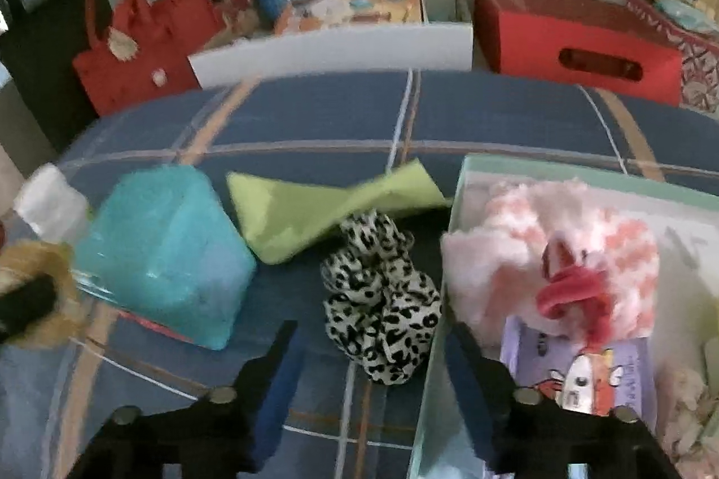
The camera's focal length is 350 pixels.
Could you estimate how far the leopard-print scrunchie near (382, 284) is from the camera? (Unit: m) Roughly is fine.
0.17 metres
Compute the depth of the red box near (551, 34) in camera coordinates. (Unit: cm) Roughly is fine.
37 centimetres
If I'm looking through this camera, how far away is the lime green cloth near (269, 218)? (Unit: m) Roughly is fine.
0.23 metres
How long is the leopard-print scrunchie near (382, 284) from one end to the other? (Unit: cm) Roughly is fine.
9 centimetres
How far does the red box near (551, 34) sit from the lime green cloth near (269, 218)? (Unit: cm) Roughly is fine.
44 centimetres
